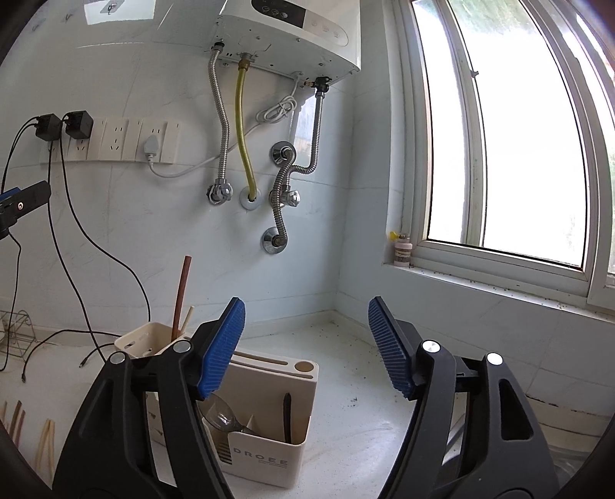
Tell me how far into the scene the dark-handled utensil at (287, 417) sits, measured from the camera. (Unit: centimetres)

Approx. 18.2 cm.

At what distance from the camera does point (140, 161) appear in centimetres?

Approx. 36.1 cm.

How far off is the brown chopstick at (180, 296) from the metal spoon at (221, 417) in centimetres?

Approx. 14.4 cm.

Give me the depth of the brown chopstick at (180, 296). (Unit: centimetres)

Approx. 24.3 cm.

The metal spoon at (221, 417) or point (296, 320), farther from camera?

Point (296, 320).

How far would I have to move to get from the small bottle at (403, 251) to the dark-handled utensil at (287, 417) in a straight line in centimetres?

Approx. 46.0 cm.

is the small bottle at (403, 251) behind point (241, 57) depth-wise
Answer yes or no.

Yes.

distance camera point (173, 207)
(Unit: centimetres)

Approx. 42.3 cm.

